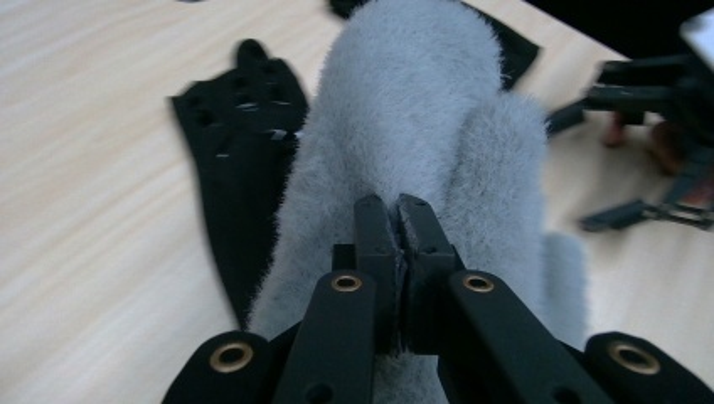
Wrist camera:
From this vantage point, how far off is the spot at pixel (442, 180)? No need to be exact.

about 12 centimetres

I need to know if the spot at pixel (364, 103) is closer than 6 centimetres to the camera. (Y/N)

N

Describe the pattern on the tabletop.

It has a pale wood-grain pattern of soft streaks.

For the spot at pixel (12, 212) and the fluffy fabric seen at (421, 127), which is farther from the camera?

the spot at pixel (12, 212)

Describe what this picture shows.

A black gripper is closed over a fuzzy grey item on a light wooden surface, with black items lying behind it and another black mechanical device at the right.

